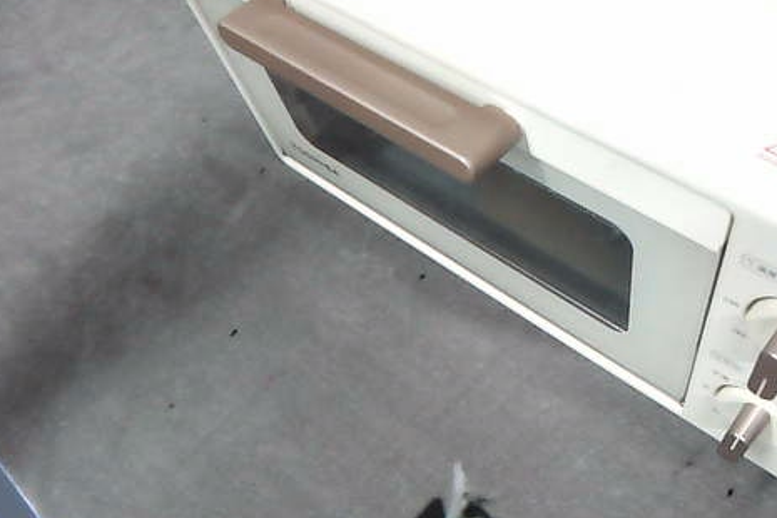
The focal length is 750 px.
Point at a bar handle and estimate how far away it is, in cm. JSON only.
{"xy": [460, 136], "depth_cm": 25.6}
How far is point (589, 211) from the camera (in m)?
0.28
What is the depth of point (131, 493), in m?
0.43
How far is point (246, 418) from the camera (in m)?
0.44
